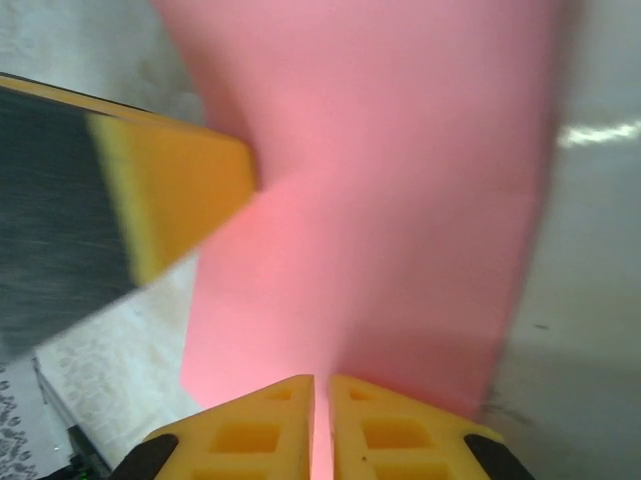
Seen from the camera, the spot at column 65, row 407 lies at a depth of 44.9 cm.
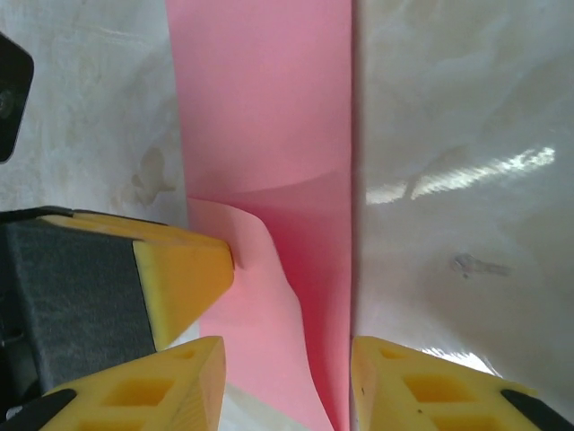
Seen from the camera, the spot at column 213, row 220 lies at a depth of 16.1 cm.
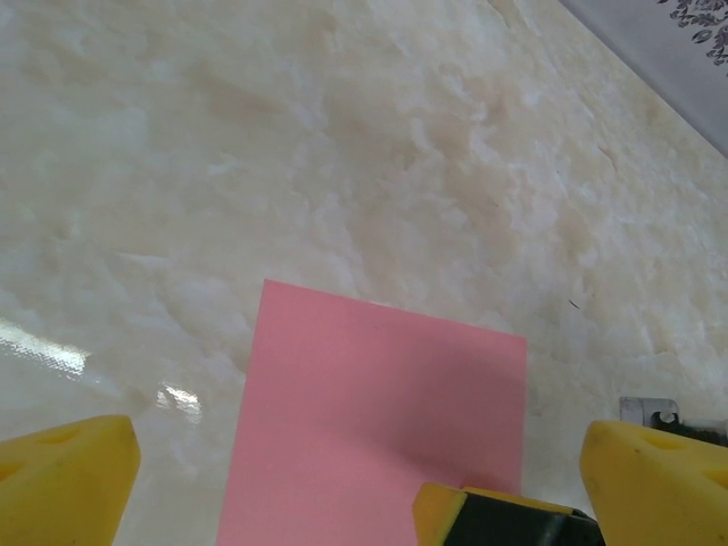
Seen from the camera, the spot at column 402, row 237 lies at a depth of 28.1 cm.
